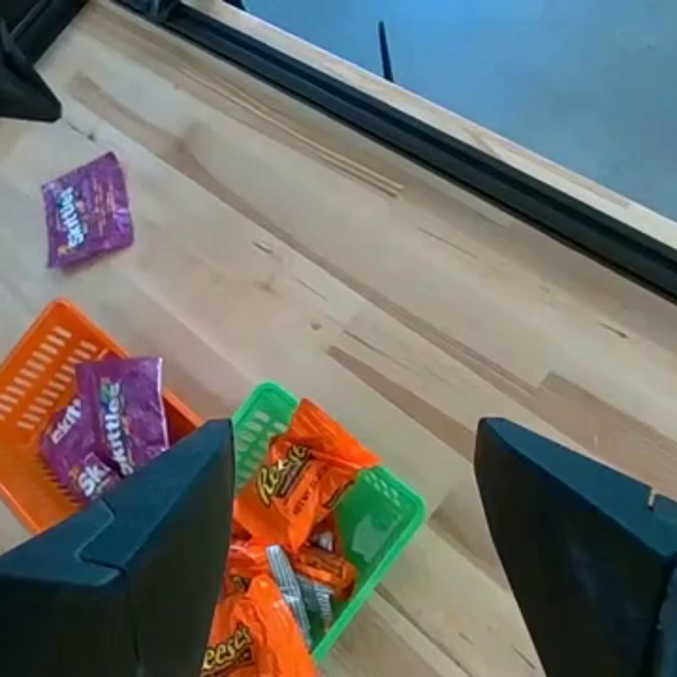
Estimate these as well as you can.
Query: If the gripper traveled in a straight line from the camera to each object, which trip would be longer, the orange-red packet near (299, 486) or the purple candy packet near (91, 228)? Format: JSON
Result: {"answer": "the purple candy packet"}
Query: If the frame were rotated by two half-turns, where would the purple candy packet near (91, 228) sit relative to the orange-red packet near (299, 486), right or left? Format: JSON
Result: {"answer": "left"}
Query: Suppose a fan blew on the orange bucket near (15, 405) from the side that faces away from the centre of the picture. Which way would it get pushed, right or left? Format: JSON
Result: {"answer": "right"}
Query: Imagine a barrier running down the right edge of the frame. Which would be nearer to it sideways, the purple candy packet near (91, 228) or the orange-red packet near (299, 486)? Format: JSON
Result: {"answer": "the orange-red packet"}
